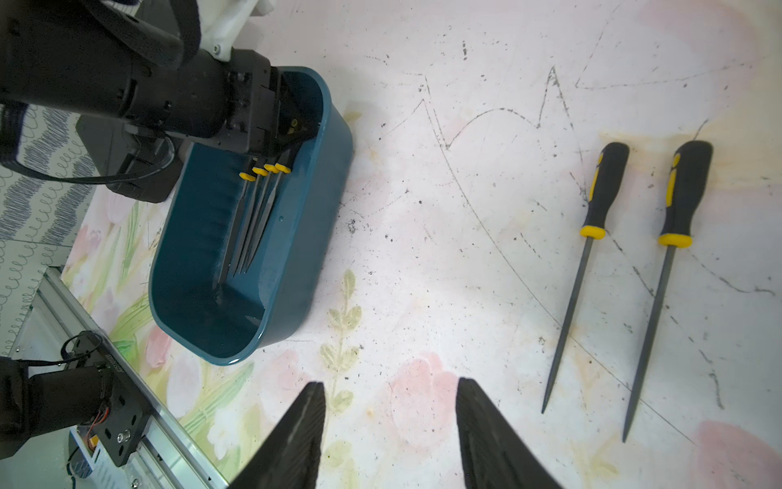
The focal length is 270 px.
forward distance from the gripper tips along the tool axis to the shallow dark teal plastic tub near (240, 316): 6.5 inches.
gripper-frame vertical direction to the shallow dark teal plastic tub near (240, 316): Down.
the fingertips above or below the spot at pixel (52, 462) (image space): Above.
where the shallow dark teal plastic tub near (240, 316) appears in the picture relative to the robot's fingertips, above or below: Above.
